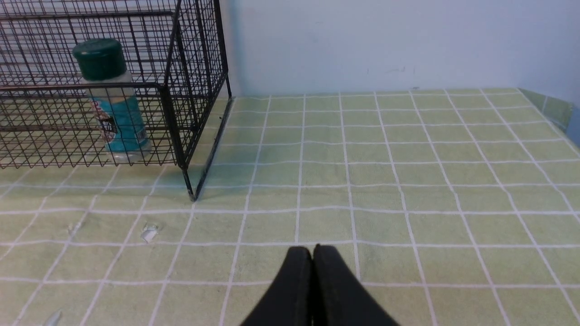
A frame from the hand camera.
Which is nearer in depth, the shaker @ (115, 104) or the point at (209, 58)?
The shaker @ (115, 104).
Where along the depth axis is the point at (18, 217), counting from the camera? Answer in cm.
39.5cm.
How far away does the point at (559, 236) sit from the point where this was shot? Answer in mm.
370mm.
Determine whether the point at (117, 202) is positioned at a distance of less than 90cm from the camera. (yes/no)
Yes.
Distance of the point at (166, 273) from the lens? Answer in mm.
339mm.
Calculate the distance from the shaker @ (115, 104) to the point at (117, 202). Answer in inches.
3.9in.
